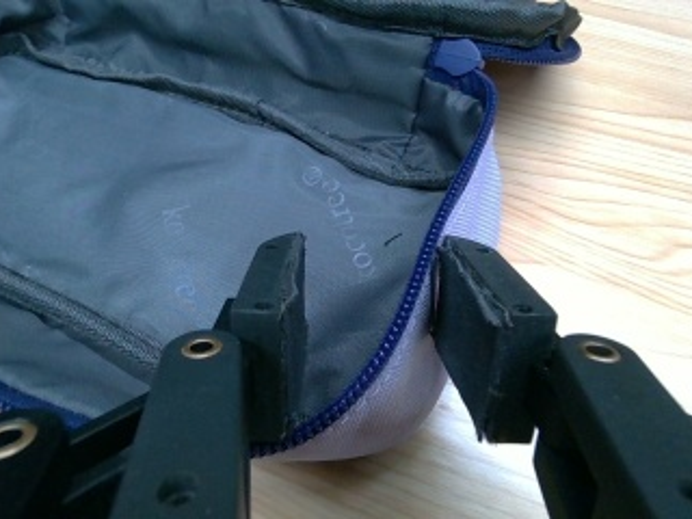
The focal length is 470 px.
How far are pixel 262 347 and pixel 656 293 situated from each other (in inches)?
4.84

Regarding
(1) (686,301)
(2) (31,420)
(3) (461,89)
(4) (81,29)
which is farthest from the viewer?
(4) (81,29)

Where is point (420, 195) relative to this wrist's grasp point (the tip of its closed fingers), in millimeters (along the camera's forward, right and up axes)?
(43, 19, 30)

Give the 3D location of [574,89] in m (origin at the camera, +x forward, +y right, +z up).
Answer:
(0.192, 0.092, 0.069)

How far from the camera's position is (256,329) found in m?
0.074

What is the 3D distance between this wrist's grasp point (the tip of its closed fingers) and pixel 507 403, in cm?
4.4

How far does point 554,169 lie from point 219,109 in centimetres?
12.6

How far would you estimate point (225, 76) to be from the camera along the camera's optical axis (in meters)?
0.184

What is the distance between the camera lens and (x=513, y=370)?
2.93 inches

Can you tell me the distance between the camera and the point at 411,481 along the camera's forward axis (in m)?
0.110

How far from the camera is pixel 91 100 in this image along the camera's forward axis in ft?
0.598

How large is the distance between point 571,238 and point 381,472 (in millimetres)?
93

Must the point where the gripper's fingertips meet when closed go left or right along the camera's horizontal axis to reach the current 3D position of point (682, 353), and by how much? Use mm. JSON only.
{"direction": "right", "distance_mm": 85}

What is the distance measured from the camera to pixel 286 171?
0.530 feet

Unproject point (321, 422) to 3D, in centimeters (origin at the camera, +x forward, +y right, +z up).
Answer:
(8.3, -0.4, -2.9)

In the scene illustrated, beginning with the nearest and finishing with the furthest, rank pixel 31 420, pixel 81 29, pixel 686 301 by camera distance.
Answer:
pixel 31 420, pixel 686 301, pixel 81 29

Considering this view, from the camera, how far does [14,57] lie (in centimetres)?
19.5

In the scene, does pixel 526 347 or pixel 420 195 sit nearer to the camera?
pixel 526 347

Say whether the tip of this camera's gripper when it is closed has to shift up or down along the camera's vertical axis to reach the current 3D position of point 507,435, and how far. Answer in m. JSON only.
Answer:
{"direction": "down", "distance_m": 0.021}

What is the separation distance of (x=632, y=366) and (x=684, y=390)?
7.7 cm

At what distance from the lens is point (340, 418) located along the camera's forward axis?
8.4cm

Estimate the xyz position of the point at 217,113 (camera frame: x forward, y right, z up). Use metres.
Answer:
(0.179, -0.050, 0.056)

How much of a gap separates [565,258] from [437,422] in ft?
0.221

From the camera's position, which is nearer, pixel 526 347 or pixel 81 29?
pixel 526 347

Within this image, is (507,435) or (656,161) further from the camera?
(656,161)

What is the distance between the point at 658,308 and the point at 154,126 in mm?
178

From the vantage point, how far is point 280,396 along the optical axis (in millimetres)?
76
